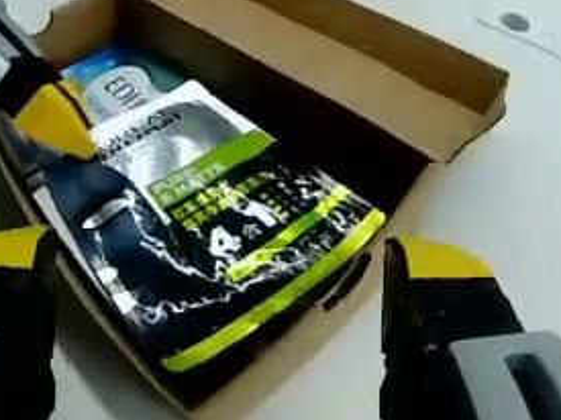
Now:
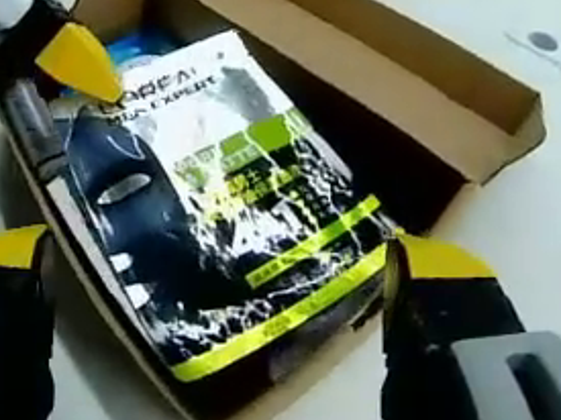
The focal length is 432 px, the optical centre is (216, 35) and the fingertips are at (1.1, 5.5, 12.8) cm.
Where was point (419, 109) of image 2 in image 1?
[385, 96]
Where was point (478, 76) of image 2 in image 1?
[445, 60]
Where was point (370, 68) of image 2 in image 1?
[336, 61]
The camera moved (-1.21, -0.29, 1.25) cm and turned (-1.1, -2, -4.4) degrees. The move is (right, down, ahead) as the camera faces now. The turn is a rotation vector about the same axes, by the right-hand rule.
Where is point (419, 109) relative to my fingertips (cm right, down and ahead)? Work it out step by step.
In image 1: (385, 96)
Lens distortion: too large to triangulate
Estimated depth ~ 24.9 cm
Right of the camera ~ 12.8 cm
Down from the camera ~ 4.6 cm
Offset = (right, down, depth) - fingertips = (12.8, 4.6, 24.9) - (1.1, 5.5, 12.8) = (11.7, -0.9, 12.1) cm
Between the fingers? no
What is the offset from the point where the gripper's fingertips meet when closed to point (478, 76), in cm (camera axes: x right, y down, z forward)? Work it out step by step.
In image 1: (445, 60)
Lens distortion: too large to triangulate
Estimated depth ~ 29.4 cm
Right of the camera ~ 20.6 cm
Down from the camera ~ 3.2 cm
Offset = (right, down, depth) - fingertips = (20.6, 3.2, 29.4) - (1.1, 5.5, 12.8) = (19.5, -2.3, 16.6) cm
Between the fingers? no
